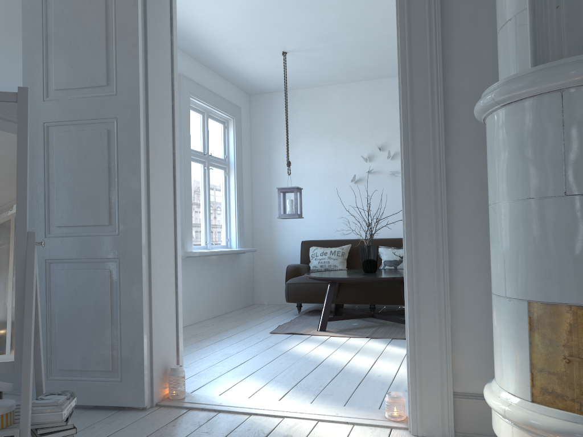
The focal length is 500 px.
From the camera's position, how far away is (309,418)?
2343 millimetres

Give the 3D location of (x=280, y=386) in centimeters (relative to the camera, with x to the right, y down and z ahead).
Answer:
(-6, 91, 291)

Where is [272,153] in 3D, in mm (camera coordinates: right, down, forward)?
(-245, -987, 6689)

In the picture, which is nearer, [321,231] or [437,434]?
[437,434]

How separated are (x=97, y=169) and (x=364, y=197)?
4.15m

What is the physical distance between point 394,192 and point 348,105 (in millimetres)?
1250

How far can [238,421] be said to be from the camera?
2347 millimetres

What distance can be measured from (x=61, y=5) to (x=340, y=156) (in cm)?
417

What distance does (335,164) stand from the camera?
641cm

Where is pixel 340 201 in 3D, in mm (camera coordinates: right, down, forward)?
(615, -329, 6380)

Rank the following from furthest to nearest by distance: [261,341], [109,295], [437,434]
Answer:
[261,341], [109,295], [437,434]

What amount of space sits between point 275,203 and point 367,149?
1379 mm

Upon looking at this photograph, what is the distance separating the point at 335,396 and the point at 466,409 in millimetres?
779

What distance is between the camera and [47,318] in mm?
2625

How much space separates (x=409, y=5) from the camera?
85.3 inches

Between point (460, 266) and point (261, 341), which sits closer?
point (460, 266)

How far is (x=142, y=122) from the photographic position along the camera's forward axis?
258 cm

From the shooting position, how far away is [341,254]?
592cm

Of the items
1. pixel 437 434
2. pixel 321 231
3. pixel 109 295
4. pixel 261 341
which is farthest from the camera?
pixel 321 231

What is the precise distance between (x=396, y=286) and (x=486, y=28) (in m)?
3.39

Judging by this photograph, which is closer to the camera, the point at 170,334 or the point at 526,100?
the point at 526,100

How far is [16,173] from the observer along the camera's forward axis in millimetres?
2019

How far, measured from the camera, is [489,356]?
2090 mm
